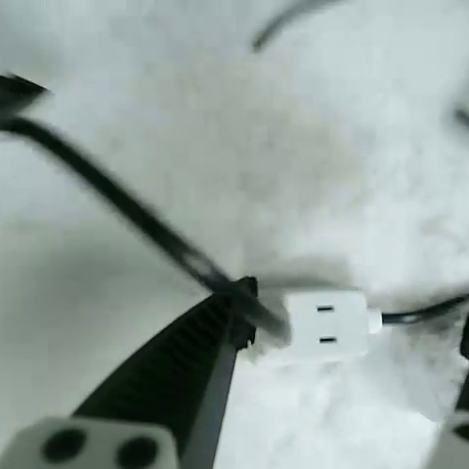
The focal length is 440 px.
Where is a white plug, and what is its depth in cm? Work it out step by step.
Location: (331, 321)
Endpoints: (315, 288), (317, 360)
Span in pixels = sqrt((317 - 315)^2 + (360 - 288)^2) = 72 px
True span ≈ 2.8 cm
Depth = focal length * true span / span in pixels = 440 * 2.8 / 72 = 17.1 cm
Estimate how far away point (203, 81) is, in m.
0.188
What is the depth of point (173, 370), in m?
0.094
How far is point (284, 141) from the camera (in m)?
0.193
